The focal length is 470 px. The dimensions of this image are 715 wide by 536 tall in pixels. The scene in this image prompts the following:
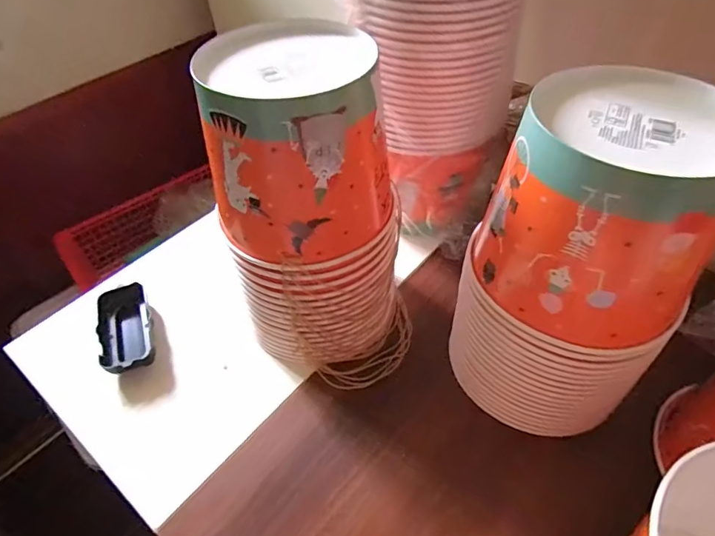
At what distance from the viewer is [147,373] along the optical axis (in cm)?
47.7

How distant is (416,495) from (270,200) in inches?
10.69

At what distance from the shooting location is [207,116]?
32.9 centimetres

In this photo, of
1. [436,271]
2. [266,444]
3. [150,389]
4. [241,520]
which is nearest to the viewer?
[241,520]

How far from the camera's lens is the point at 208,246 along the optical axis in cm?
66.0

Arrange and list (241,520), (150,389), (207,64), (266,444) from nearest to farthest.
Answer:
1. (207,64)
2. (241,520)
3. (266,444)
4. (150,389)

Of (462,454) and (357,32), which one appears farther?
(462,454)

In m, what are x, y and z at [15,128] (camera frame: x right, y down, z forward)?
(-0.560, -0.229, 0.766)

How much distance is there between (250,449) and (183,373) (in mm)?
299

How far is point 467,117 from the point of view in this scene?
1.562 feet

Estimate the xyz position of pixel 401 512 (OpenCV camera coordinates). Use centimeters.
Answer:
(3.6, 20.2, 38.5)

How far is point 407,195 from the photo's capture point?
0.56 metres

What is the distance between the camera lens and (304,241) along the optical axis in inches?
14.21

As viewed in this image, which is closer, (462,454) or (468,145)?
(462,454)

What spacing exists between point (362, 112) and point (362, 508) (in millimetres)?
314

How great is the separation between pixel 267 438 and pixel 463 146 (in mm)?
351

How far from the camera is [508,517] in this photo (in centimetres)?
37.4

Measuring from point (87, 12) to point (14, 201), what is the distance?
46.5cm

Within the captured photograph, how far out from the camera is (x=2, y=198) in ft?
2.63

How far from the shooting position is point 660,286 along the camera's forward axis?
11.46 inches

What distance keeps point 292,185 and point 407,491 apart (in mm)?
272

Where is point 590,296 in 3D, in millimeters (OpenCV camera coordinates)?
(147, 18, 296)

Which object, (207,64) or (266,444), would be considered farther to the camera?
(266,444)
